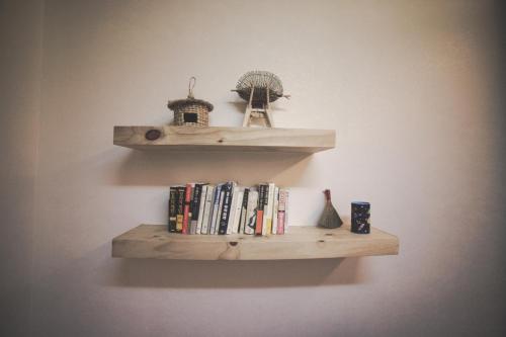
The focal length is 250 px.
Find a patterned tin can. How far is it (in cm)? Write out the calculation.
Location: (360, 218)
Edges: (359, 201), (361, 233)
Span in pixels = sqrt((361 - 359)^2 + (233 - 201)^2) = 32 px
True span: about 12.4 cm
Depth = focal length * true span / span in pixels = 250 * 12.4 / 32 = 96.9 cm
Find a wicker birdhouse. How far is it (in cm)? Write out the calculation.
Location: (190, 109)
Edges: (182, 99), (203, 125)
Span in pixels = sqrt((203 - 182)^2 + (125 - 99)^2) = 33 px
True span: about 12.3 cm
Depth = focal length * true span / span in pixels = 250 * 12.3 / 33 = 93.2 cm
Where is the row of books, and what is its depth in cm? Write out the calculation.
Location: (228, 208)
Edges: (169, 208), (287, 209)
Span in pixels = sqrt((287 - 169)^2 + (209 - 208)^2) = 118 px
True span: about 45.0 cm
Depth = focal length * true span / span in pixels = 250 * 45.0 / 118 = 95.3 cm
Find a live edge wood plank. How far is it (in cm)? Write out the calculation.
Location: (252, 245)
Edges: (112, 245), (398, 243)
Span in pixels = sqrt((398 - 112)^2 + (245 - 243)^2) = 286 px
True span: about 100.2 cm
Depth = focal length * true span / span in pixels = 250 * 100.2 / 286 = 87.6 cm
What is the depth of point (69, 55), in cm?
106.8
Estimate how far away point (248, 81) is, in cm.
99.6
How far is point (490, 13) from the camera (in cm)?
120.7
